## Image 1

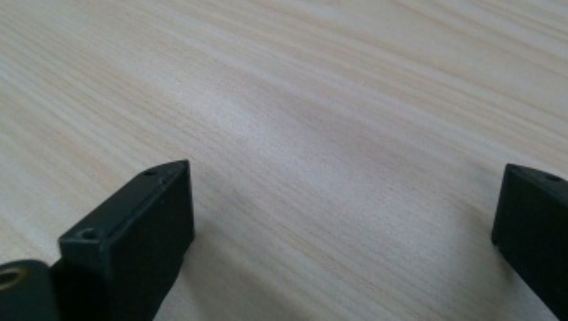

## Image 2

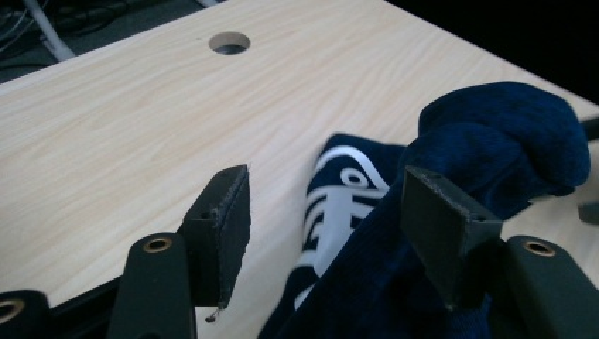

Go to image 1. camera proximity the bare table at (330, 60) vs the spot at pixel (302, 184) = spot at pixel (302, 184)
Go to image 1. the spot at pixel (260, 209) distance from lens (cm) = 10.8
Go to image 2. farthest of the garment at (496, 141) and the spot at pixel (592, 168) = spot at pixel (592, 168)
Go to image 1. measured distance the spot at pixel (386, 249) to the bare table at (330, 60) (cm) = 7.1
